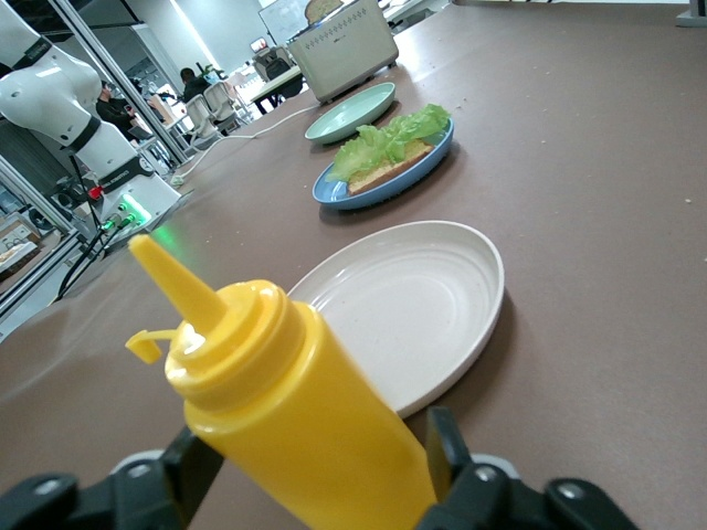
Prompt: Give the depth of the bottle seen at <298, 420> relative to the camera. I need it in centimetres. Return JSON.
Response: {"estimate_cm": 10.7}

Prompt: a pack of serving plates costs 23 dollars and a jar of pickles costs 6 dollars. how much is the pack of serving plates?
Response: the pack of serving plates costs 23 dollars.

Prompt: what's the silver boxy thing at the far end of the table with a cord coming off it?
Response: it's a toaster with a slice of bread sticking out of the top.

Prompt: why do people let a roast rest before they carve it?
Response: resting helps the meat hold onto its juices when it's cut.

Prompt: Pixel <684, 310> and pixel <479, 201>: which is further from the camera? Return JSON.
Response: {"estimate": "pixel <479, 201>"}

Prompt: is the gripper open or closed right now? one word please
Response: open

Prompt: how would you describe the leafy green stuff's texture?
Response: ruffled and crinkly

